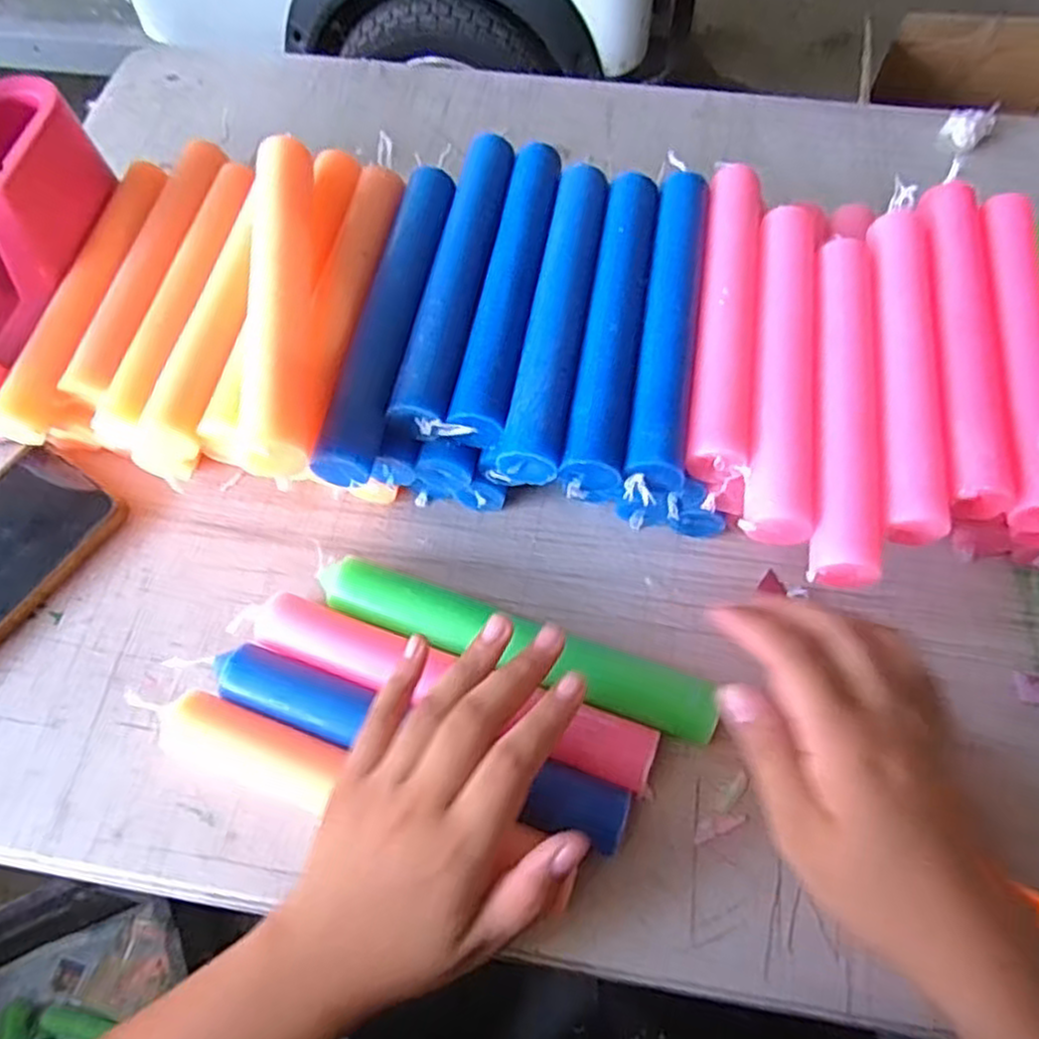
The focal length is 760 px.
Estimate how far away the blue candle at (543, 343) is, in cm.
39.2
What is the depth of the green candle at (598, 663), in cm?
36.8
